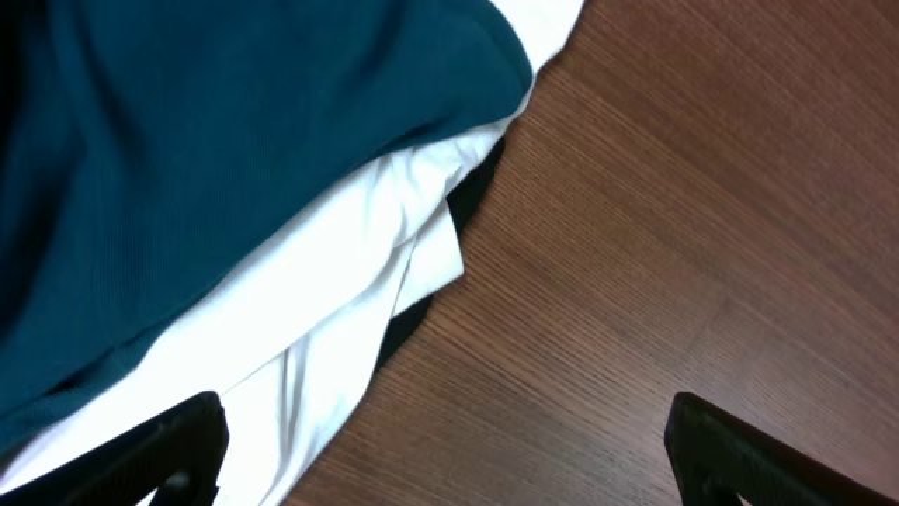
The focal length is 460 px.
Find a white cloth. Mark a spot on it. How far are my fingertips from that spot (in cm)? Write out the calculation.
Where the fingertips would meet: pixel (445, 416), depth ≈ 9.5 cm
White cloth: pixel (360, 255), depth ≈ 16.8 cm
Ahead = object depth − fingertip depth = 16.8 − 9.5 = 7.3 cm
Right of the fingertips ≈ -3.2 cm
Down from the fingertips ≈ -3.4 cm
Distance = √(ahead² + right² + down²) = √(7.3² + (-3.2)² + (-3.4)²) = 8.7 cm
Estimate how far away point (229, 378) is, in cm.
16.4
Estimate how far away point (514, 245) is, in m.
0.212
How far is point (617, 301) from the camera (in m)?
0.224
